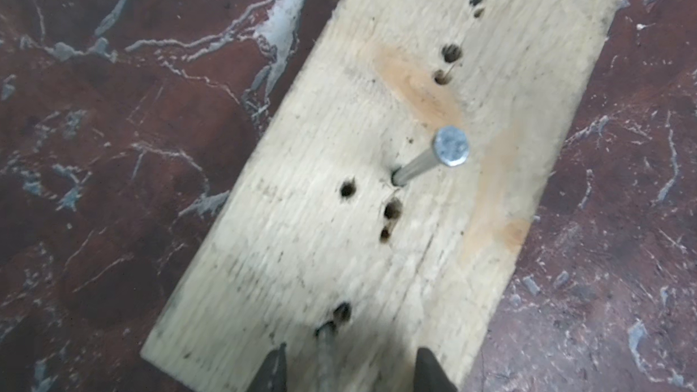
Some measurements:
lateral correction for the nail at pixel column 452, row 148:
Right.
vertical gripper jog to the nail at pixel column 452, row 148 in wrist frame:
0.058 m up.
